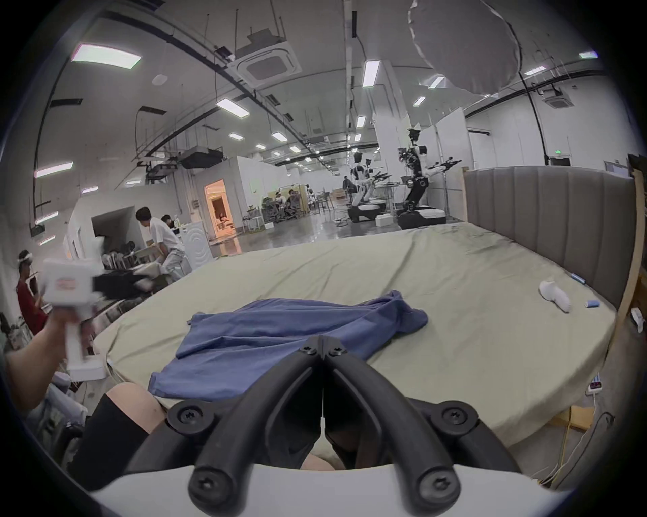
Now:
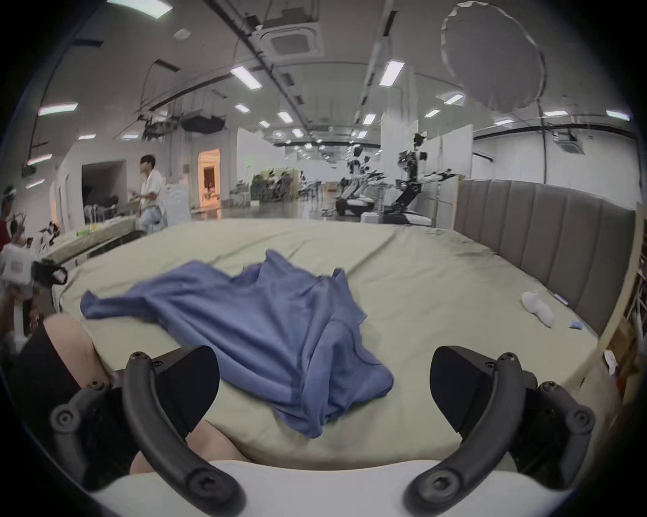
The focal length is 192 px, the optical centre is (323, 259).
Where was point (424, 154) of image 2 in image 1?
[423, 148]
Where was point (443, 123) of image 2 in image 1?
[433, 108]
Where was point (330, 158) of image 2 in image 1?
[332, 166]
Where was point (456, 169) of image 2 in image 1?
[457, 155]
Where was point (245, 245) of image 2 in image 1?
[278, 281]
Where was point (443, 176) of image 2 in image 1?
[446, 165]
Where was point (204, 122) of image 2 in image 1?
[202, 157]
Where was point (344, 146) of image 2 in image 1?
[342, 152]
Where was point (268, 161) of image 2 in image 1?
[272, 181]
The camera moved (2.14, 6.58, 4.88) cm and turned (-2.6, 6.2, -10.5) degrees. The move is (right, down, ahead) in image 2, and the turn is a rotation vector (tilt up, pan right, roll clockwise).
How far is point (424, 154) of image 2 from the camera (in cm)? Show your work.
Same point in image 1: (423, 148)
Lens distortion: too large to triangulate
Estimated depth ≈ 201.7 cm
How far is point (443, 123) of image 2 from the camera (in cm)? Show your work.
Same point in image 1: (433, 108)
Lens distortion: too large to triangulate
Estimated depth ≈ 615.7 cm
